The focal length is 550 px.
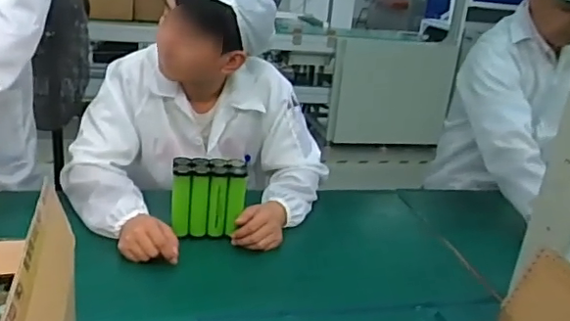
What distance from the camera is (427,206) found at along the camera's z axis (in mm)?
1379

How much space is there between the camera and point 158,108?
1196 mm

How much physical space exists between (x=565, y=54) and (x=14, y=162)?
4.406ft

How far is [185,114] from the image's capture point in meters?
1.218

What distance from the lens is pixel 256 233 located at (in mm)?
1005

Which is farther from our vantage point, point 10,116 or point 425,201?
point 425,201

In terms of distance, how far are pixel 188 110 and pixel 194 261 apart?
1.233 feet

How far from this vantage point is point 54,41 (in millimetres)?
1769

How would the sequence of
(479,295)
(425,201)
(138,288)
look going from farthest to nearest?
(425,201) > (479,295) > (138,288)

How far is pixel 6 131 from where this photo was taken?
1.130 m

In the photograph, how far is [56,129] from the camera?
6.067ft

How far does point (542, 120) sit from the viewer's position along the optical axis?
1.522 m

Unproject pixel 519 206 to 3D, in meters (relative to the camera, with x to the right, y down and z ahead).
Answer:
(0.553, 0.110, 1.286)

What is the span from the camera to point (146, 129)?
1.200m

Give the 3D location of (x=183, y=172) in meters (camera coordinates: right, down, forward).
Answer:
(-0.184, 0.022, 0.988)

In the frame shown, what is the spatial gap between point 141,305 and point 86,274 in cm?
12.2

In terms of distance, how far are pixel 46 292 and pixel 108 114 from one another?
0.673 m

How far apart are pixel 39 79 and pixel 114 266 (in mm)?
1069

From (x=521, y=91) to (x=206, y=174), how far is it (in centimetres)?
87.4

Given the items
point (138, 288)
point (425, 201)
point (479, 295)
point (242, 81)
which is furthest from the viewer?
point (425, 201)

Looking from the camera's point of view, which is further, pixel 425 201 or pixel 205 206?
pixel 425 201

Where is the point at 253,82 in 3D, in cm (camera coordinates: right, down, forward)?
(-7.1, -17.4, 122.1)

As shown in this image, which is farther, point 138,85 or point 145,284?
point 138,85
